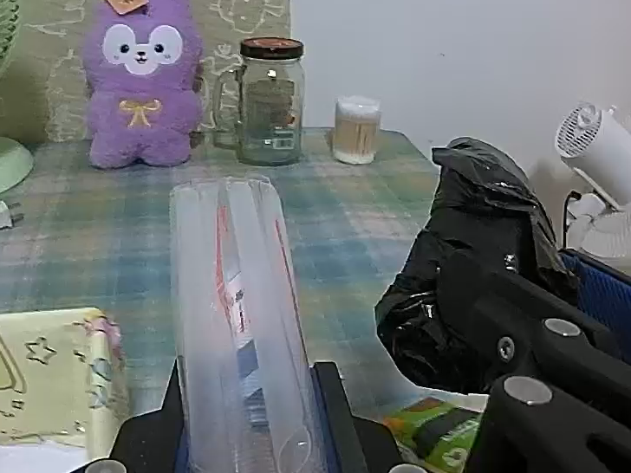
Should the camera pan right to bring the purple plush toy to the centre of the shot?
No.
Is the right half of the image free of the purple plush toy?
Yes.
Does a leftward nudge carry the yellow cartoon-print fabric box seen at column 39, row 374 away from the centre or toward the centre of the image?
Away from the centre.
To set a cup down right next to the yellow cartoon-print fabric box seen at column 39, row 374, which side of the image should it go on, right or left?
Left.
